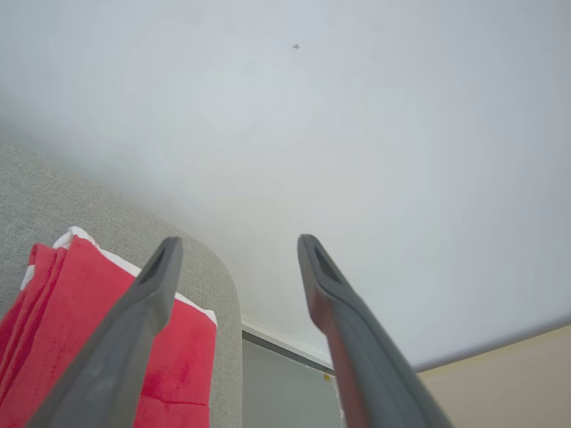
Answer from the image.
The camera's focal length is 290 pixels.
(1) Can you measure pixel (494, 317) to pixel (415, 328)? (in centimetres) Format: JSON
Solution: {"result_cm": 16.6}
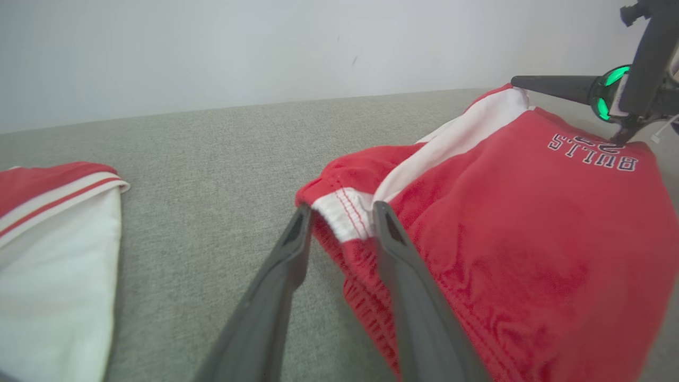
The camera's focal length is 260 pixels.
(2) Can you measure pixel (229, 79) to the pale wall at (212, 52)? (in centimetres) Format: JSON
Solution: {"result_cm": 4.2}
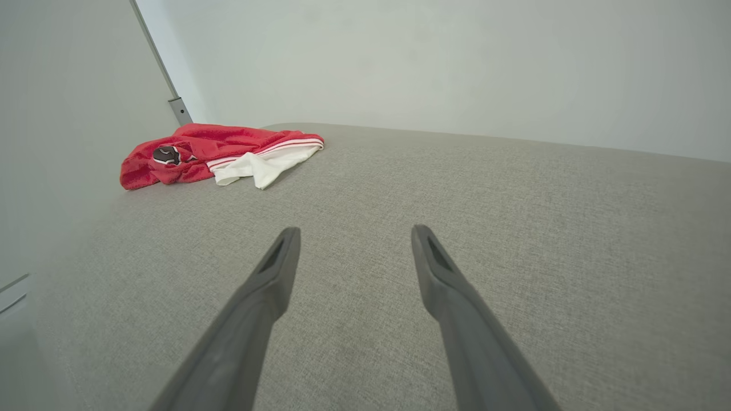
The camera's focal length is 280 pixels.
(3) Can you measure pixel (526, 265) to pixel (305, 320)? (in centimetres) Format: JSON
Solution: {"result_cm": 15.3}
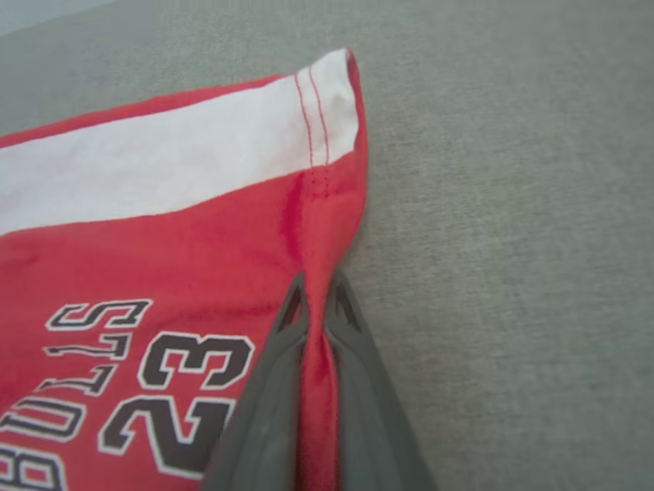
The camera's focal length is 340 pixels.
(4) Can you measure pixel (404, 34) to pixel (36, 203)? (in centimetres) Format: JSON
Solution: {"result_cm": 18.4}
